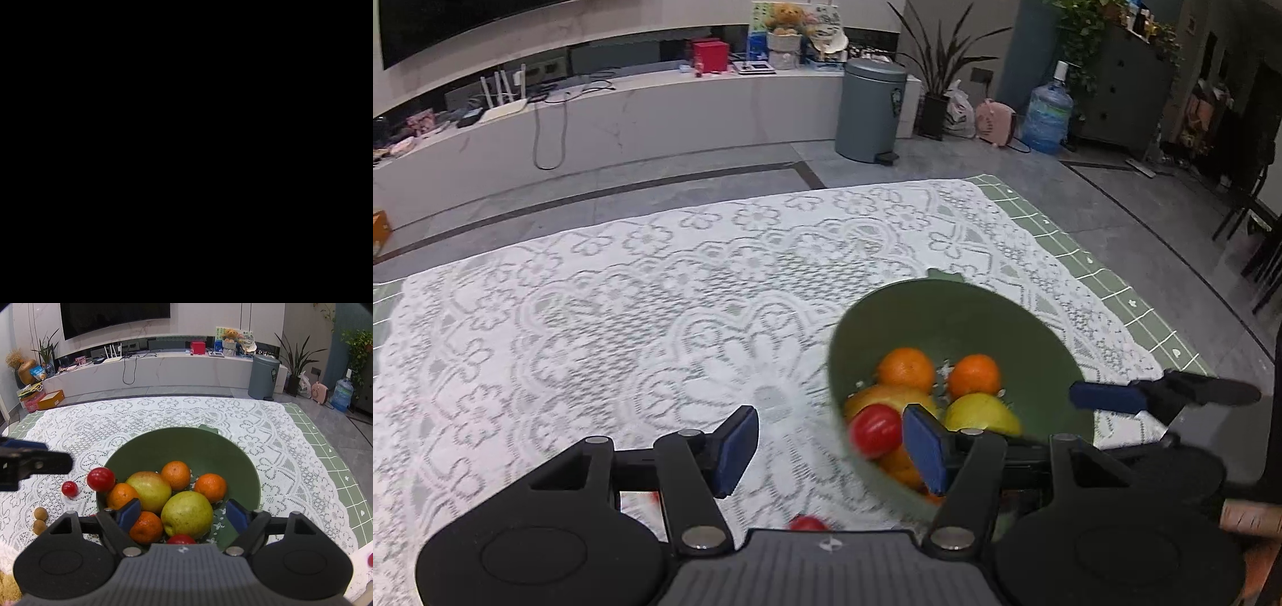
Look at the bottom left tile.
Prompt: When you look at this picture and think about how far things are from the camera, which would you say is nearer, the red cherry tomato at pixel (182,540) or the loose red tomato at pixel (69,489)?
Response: The red cherry tomato

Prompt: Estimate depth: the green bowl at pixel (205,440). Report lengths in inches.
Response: About 10.6 inches

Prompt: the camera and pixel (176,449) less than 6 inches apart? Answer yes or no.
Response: No

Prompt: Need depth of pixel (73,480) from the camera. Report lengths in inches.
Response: About 11.8 inches

